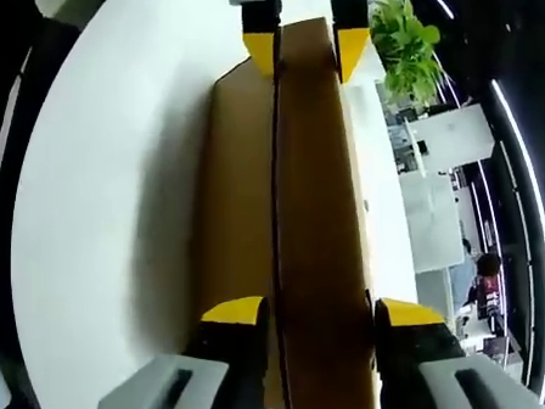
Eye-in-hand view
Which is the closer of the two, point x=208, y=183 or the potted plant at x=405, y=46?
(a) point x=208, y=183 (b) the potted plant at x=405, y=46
a
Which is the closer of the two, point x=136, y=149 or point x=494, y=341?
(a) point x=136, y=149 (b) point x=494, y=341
a
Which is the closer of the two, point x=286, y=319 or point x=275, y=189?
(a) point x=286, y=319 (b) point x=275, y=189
a
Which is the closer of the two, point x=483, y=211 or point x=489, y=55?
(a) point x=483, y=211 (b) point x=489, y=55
b
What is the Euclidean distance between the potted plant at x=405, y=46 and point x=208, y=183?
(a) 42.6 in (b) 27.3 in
b
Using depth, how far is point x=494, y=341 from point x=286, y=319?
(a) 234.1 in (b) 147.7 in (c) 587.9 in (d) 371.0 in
b
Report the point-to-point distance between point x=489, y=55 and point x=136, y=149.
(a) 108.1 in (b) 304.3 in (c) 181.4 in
c
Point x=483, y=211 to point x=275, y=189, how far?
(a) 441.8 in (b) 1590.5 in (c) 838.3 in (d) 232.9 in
d
